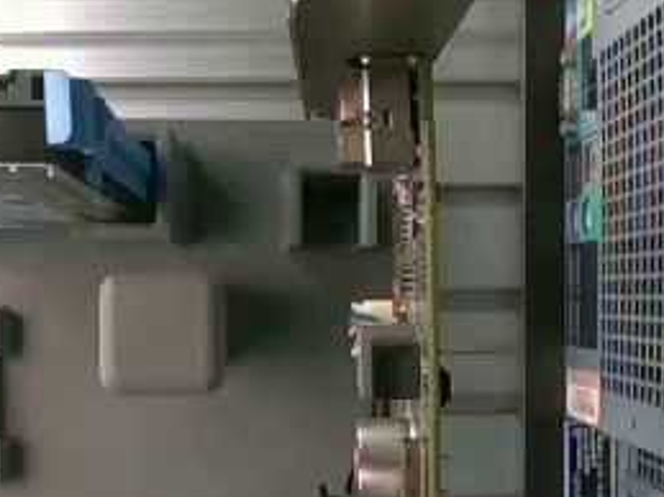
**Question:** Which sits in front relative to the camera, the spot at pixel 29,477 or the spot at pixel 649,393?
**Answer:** The spot at pixel 649,393

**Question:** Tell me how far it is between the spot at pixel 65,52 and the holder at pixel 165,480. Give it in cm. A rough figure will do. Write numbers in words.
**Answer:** Seventeen centimetres

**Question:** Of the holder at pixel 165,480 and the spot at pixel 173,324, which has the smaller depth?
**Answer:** The spot at pixel 173,324

